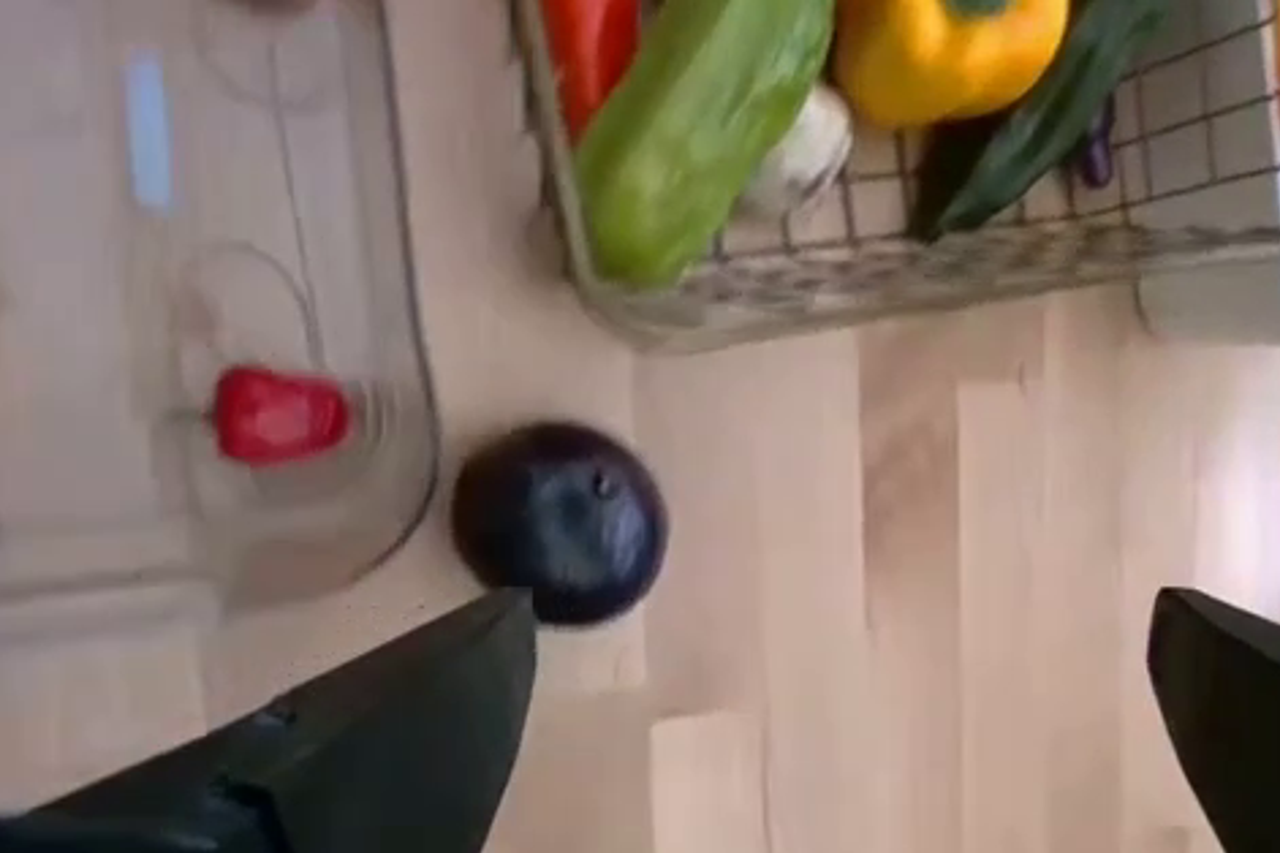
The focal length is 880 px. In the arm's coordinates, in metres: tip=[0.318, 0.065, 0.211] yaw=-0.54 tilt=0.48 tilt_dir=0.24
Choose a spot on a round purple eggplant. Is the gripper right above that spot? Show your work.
Round purple eggplant: at (561, 517)
Going straight down, the gripper lands at: (610, 540)
Gap right in the picture ~ -0.014 m
Gap up in the picture ~ 0.007 m
Picture right, in the arm's axes = (cos(yaw), sin(yaw)) = (cos(-0.54), sin(-0.54)) = (0.858, -0.514)
Picture up, in the arm's axes = (-sin(yaw), cos(yaw)) = (0.514, 0.858)
Move = gap right * picture right + gap up * picture up = -0.014 * (0.858, -0.514) + 0.007 * (0.514, 0.858) = (-0.008, 0.013) m
Target = tip + move = (0.318, 0.065) + (-0.008, 0.013) = (0.310, 0.078) m
Distance to move = sqrt((-0.008)**2 + 0.013**2) = 0.015 m
Lined up (within 0.02 m)? 0.015 < 0.02, so yes
